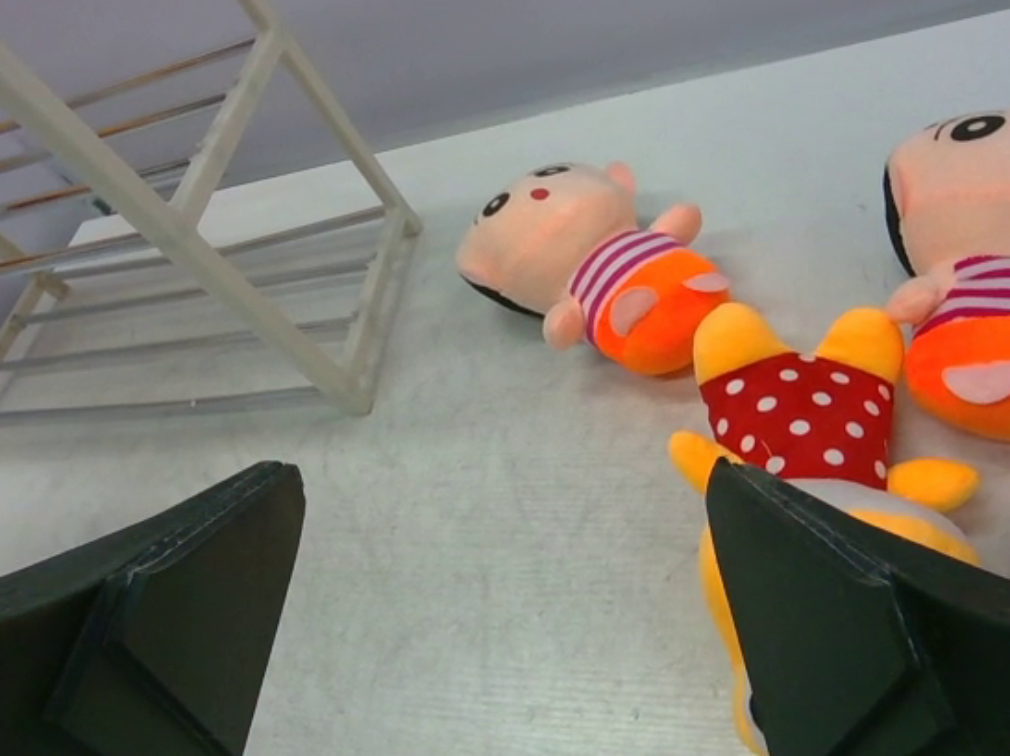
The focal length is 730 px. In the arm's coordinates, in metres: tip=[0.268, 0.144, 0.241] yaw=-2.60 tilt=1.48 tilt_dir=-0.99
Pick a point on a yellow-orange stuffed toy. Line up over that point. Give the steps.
Yellow-orange stuffed toy: pixel (807, 416)
Where the gripper would land: (709, 696)
Gap right in the picture ≈ 0.070 m
Gap up in the picture ≈ 0.101 m
Picture right, in the arm's axes = (cos(yaw), sin(yaw)) = (cos(-2.60), sin(-2.60)) = (-0.857, -0.516)
Picture up, in the arm's axes = (-sin(yaw), cos(yaw)) = (0.516, -0.857)
Move = gap right · picture right + gap up · picture up = 0.070 · (-0.857, -0.516) + 0.101 · (0.516, -0.857) = (-0.008, -0.123) m
Goal = tip + move = (0.268, 0.144) + (-0.008, -0.123) = (0.260, 0.021) m
Distance to move = √((-0.008)² + (-0.123)²) = 0.123 m
Lined up before the move (within 0.02 m)? 0.123 ≥ 0.02, so no
